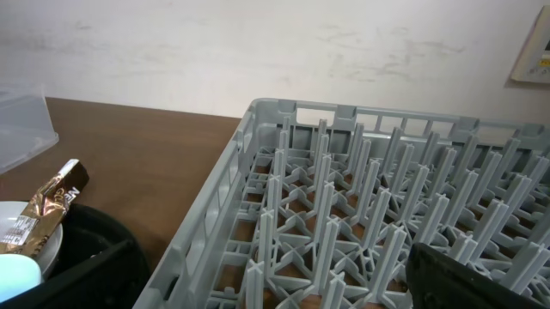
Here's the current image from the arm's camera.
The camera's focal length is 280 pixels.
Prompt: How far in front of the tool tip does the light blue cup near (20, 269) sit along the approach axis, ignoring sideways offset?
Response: 6.3 centimetres

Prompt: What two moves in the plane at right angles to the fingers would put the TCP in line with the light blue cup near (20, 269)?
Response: Left: 16.9 centimetres, down: 7.6 centimetres

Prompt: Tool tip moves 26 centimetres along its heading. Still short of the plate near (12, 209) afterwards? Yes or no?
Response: No

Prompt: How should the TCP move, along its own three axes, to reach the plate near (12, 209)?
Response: Left: 29.9 centimetres, down: 11.8 centimetres, forward: 18.8 centimetres

